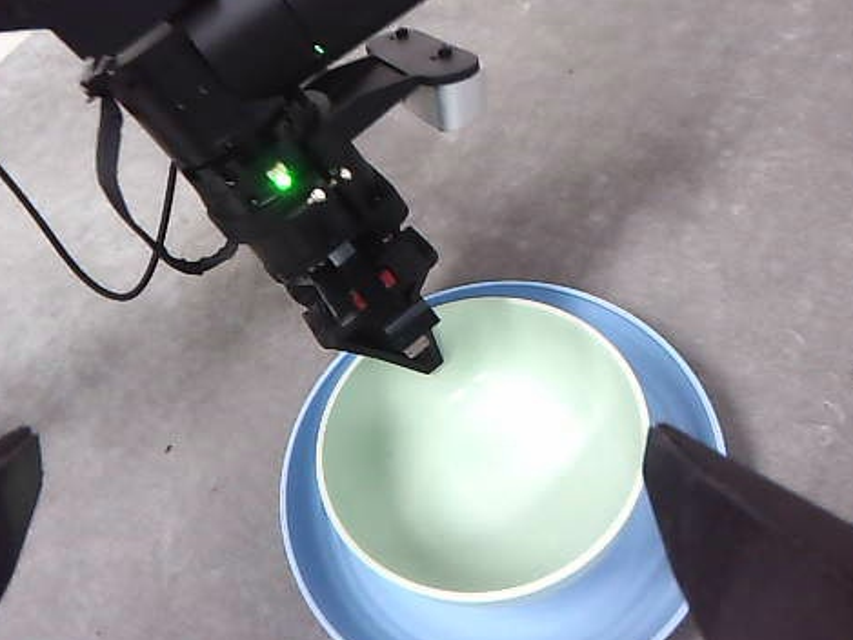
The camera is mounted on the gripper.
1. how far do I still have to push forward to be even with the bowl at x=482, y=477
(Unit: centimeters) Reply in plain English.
The gripper's remaining advance to be level with the bowl at x=482, y=477 is 20.7 centimeters.
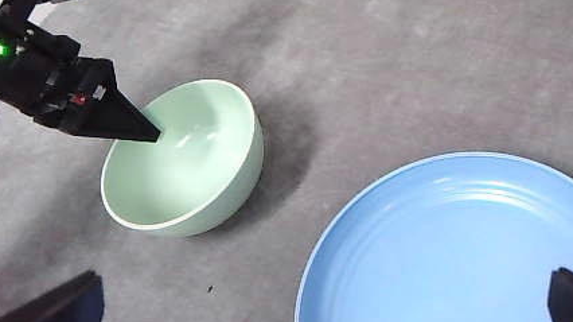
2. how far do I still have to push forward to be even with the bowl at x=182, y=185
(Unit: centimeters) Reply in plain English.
The gripper's remaining advance to be level with the bowl at x=182, y=185 is 35.5 centimeters.
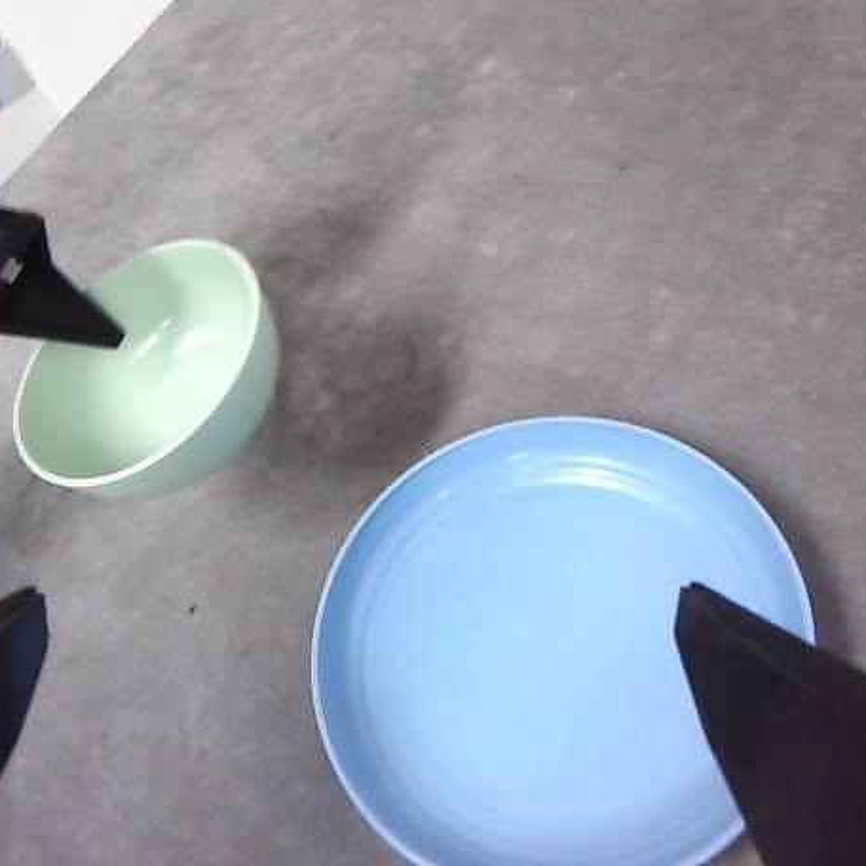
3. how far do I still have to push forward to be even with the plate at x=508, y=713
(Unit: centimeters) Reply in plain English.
The gripper's remaining advance to be level with the plate at x=508, y=713 is 17.7 centimeters.
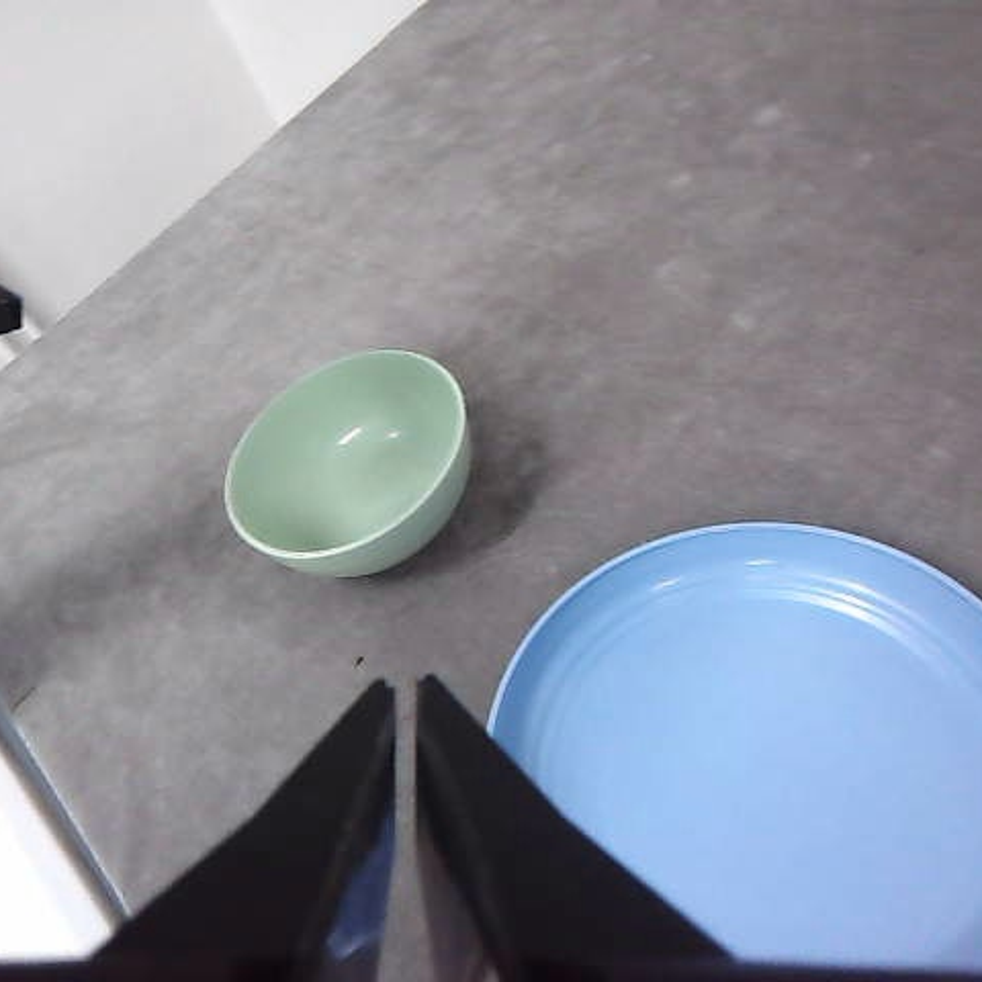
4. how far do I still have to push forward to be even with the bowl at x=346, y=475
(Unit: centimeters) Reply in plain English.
The gripper's remaining advance to be level with the bowl at x=346, y=475 is 39.5 centimeters.
